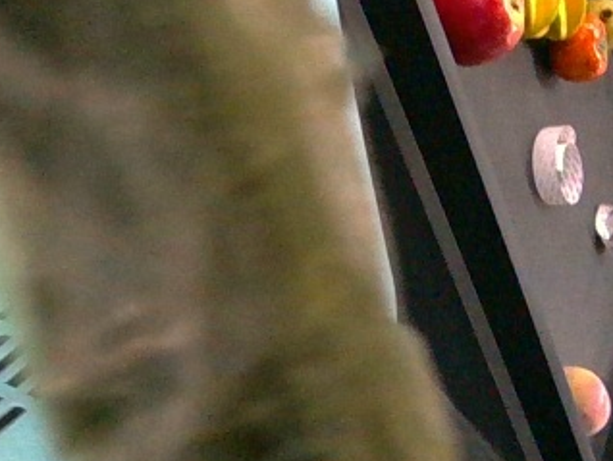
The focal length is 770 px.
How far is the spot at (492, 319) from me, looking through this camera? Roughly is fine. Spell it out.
Eight hundred sixteen millimetres.

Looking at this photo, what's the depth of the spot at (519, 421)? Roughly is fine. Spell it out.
Seven hundred seventy-one millimetres.

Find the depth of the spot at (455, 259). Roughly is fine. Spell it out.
Six hundred eighty millimetres.

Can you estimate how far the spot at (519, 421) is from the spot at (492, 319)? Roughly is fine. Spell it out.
One hundred six millimetres.

